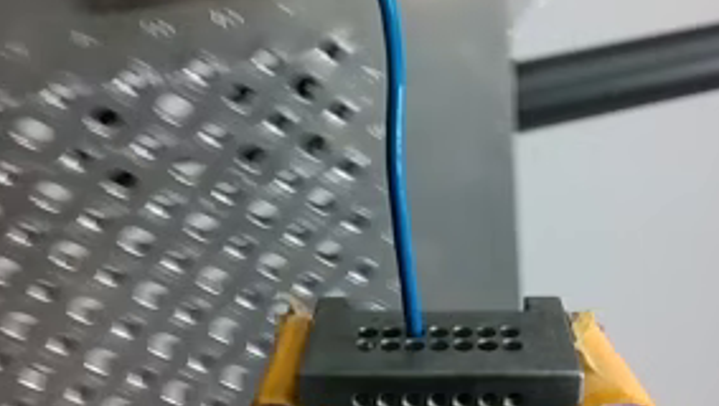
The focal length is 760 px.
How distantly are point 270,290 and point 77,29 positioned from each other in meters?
0.10

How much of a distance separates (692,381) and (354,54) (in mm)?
1212

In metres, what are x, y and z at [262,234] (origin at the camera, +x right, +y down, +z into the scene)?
(-0.032, 0.011, 0.260)

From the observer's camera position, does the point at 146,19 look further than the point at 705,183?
No

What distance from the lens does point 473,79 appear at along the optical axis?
25.9 cm

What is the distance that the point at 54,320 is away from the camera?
0.25 meters

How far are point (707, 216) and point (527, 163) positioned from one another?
1.118 ft

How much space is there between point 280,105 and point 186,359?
0.310ft

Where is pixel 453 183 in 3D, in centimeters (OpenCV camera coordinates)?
(3.3, -0.7, 27.1)

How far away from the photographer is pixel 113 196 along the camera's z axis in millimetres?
245

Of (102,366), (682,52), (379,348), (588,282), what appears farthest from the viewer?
(588,282)

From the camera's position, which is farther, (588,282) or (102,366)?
(588,282)

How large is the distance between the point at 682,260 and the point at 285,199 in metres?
1.06

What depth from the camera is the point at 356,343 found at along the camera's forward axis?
0.11 meters

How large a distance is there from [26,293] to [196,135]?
7.2 centimetres

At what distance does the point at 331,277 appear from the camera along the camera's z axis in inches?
10.69

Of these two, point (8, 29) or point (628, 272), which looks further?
point (628, 272)

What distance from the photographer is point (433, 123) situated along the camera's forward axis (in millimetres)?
261

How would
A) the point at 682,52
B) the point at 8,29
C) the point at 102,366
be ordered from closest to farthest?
the point at 8,29, the point at 102,366, the point at 682,52

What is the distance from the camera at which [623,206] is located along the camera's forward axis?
3.624 feet

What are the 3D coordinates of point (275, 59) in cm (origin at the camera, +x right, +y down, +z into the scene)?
(-2.6, -4.4, 24.2)

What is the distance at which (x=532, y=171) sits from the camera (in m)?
1.04

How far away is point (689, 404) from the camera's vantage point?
1274 millimetres
